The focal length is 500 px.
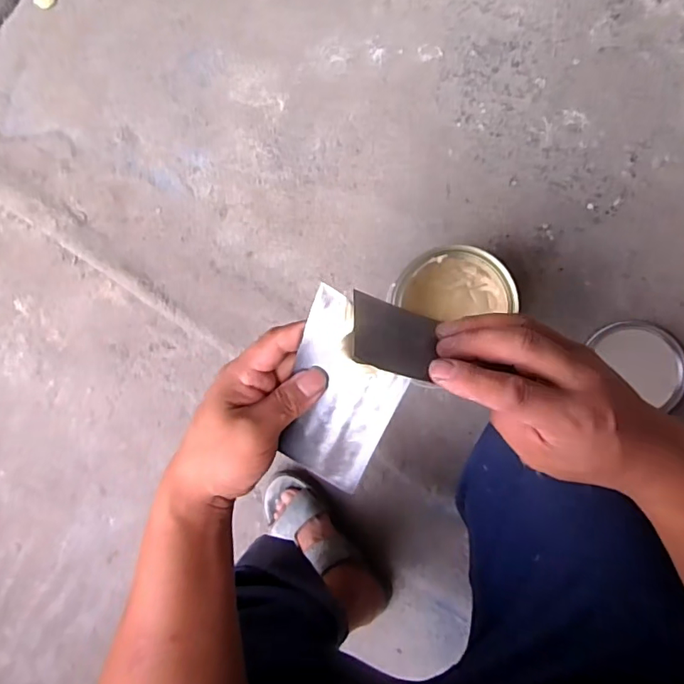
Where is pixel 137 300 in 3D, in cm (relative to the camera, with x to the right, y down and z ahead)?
(-35.3, -7.1, 88.8)

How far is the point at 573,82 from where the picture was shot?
802mm

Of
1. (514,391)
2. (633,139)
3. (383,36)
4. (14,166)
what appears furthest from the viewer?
(14,166)

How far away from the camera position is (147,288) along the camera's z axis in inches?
34.72

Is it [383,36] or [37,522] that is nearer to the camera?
[383,36]

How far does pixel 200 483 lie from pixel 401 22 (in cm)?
84.5

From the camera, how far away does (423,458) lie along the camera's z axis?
0.777 meters

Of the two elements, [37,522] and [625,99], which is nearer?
[625,99]

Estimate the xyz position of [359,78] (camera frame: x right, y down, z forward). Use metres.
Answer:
(0.032, -0.445, 0.862)

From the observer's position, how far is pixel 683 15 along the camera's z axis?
790mm

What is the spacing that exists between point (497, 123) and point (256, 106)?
41.1 centimetres

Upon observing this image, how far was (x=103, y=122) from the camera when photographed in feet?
3.090

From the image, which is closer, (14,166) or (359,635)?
(359,635)

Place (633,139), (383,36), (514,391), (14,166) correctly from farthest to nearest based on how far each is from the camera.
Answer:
(14,166)
(383,36)
(633,139)
(514,391)

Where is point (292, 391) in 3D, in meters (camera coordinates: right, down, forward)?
(-0.032, 0.033, 0.328)

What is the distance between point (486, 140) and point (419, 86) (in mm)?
146

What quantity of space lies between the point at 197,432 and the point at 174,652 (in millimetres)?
137

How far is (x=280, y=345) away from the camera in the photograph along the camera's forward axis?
1.058 ft

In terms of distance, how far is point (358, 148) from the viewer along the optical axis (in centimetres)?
85.2

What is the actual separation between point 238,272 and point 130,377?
0.262 meters

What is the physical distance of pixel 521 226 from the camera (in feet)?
2.589

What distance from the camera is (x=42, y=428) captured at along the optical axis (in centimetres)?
94.2

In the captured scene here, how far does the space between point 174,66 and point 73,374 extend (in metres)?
0.579
